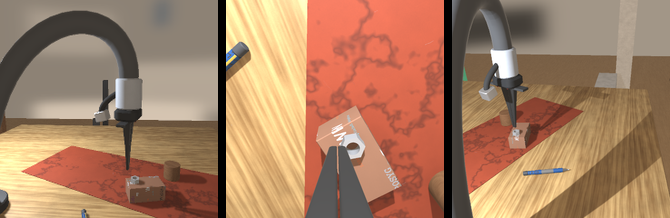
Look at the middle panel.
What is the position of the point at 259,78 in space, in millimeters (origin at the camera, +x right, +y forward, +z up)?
(-79, 188, 32)

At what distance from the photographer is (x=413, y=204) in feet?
0.767

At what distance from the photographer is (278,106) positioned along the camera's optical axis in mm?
197

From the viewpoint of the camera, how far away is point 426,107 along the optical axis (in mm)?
198

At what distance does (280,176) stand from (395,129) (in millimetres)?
149

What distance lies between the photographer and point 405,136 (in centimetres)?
20.7

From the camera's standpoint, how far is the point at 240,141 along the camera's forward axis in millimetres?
207

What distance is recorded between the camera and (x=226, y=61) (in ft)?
0.566

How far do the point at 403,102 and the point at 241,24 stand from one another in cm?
18.3

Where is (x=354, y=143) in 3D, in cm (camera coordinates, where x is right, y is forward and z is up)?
(1.8, 16.6, -3.2)

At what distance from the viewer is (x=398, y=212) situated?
237mm

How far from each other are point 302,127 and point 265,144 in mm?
49

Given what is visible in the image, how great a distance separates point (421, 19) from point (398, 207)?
0.225 m

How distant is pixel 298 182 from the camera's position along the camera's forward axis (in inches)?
8.80

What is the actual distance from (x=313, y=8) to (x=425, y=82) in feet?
0.448

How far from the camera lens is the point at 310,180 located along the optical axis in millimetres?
221

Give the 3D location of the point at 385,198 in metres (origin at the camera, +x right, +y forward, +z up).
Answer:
(0.065, 0.230, -0.115)
